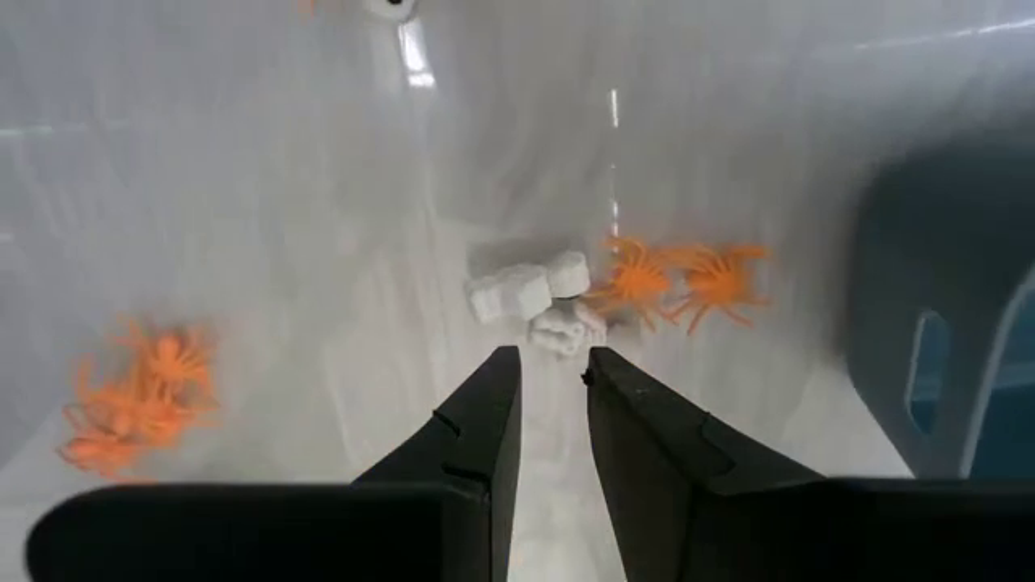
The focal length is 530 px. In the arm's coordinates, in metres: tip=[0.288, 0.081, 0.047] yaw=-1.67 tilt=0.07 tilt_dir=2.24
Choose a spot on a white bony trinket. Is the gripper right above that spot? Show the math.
White bony trinket: at (570, 272)
Spot straight below the gripper: (559, 298)
Error right in the image ≈ 0.002 m
Error up in the image ≈ 0.006 m
Image right, in the arm's axes = (cos(yaw), sin(yaw)) = (cos(-1.67), sin(-1.67)) = (-0.099, -0.995)
Image up, in the arm's axes = (-sin(yaw), cos(yaw)) = (0.995, -0.099)
Move = error right × image right + error up × image up = 0.002 × (-0.099, -0.995) + 0.006 × (0.995, -0.099) = (0.006, -0.003) m
Goal = tip + move = (0.288, 0.081) + (0.006, -0.003) = (0.294, 0.078) m
Distance to move = √(0.006² + (-0.003)²) = 0.007 m
Lined up (within 0.02 m)? 0.007 < 0.02, so yes
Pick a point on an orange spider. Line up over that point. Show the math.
Orange spider: at (717, 272)
Spot straight below the gripper: (559, 298)
Error right in the image ≈ 0.048 m
Error up in the image ≈ 0.001 m
Image right, in the arm's axes = (cos(yaw), sin(yaw)) = (cos(-1.67), sin(-1.67)) = (-0.099, -0.995)
Image up, in the arm's axes = (-sin(yaw), cos(yaw)) = (0.995, -0.099)
Move = error right × image right + error up × image up = 0.048 × (-0.099, -0.995) + 0.001 × (0.995, -0.099) = (-0.004, -0.048) m
Goal = tip + move = (0.288, 0.081) + (-0.004, -0.048) = (0.284, 0.033) m
Distance to move = √((-0.004)² + (-0.048)²) = 0.048 m
Already lined up (within 0.02 m)? 0.048 ≥ 0.02, so no
